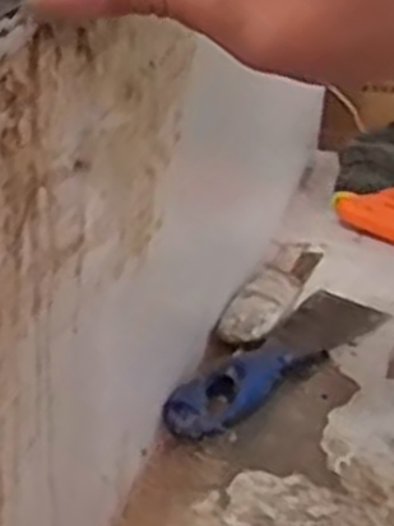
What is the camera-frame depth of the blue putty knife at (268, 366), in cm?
55.5
